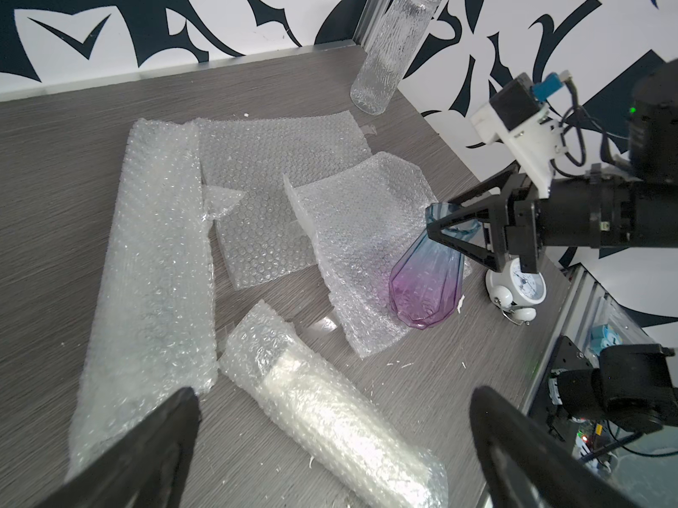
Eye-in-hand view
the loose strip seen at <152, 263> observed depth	24.4 cm
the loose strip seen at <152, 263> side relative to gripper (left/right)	Left
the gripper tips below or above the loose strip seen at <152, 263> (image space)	Below
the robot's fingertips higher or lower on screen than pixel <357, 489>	Higher
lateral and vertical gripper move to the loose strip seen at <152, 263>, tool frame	15.3 cm left, then 3.6 cm down
